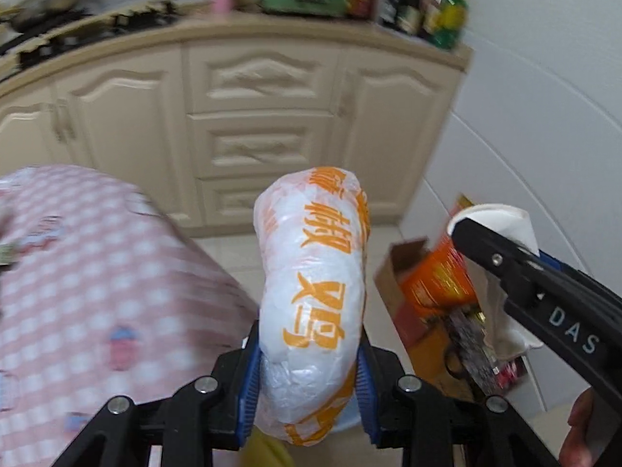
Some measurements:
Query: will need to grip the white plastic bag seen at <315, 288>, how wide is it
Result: The real-world width of the white plastic bag seen at <315, 288> is close to 37 millimeters.
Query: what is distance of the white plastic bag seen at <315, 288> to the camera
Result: The white plastic bag seen at <315, 288> has a depth from the camera of 98 millimeters.
